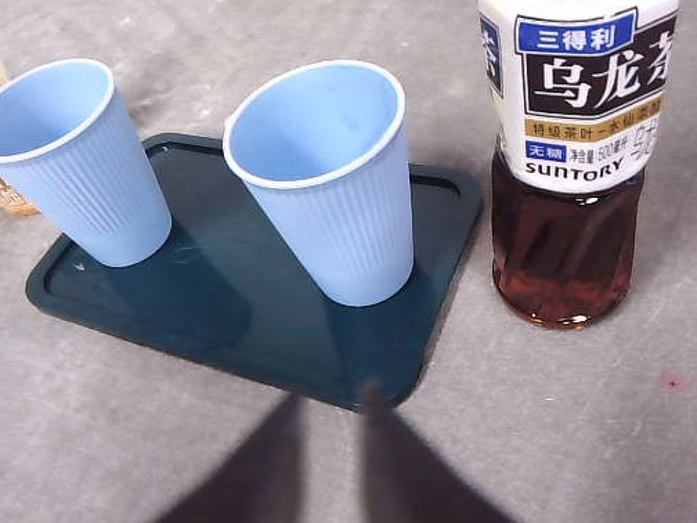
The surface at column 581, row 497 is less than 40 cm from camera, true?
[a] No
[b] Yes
b
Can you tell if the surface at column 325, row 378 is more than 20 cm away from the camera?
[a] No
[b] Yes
b
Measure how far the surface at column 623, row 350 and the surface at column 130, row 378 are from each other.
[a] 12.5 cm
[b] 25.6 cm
b
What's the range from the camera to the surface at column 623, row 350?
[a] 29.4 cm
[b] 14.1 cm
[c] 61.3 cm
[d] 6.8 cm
a
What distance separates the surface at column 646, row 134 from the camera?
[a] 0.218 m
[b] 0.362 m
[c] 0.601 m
a
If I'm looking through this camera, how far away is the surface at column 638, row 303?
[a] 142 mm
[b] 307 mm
b
